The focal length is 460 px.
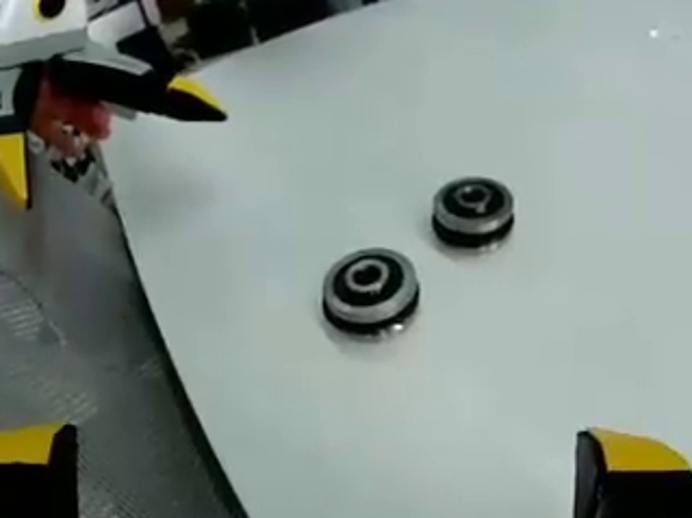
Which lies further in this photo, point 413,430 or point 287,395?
point 287,395

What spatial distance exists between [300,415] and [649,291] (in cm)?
16.4

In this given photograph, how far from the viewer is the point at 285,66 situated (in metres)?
0.50

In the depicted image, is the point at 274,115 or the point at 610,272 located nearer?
the point at 610,272

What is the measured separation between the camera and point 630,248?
0.20 meters

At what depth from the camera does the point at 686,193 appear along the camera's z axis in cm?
21.3

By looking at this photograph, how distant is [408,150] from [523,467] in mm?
218

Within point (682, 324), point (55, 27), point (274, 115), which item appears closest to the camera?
point (682, 324)

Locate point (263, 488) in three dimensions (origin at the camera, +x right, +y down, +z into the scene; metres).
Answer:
(-0.030, 0.088, 0.157)

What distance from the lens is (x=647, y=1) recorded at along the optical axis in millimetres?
484

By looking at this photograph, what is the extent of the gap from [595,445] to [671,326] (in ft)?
0.35

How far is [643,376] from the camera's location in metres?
0.15

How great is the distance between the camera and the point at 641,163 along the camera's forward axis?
0.24 meters

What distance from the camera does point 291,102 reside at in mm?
407

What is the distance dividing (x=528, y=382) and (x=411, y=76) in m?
0.32

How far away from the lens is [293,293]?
0.23 meters

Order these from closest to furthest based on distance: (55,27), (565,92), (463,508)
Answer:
(463,508), (55,27), (565,92)

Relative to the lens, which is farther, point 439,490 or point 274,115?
point 274,115

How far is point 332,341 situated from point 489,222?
9.3 cm

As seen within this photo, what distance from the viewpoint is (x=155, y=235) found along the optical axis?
0.962 feet

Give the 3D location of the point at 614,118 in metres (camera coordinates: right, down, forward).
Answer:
(0.197, -0.096, 0.281)

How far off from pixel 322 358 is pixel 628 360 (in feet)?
0.43

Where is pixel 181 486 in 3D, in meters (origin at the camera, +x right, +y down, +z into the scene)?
(-0.067, 0.097, 0.167)
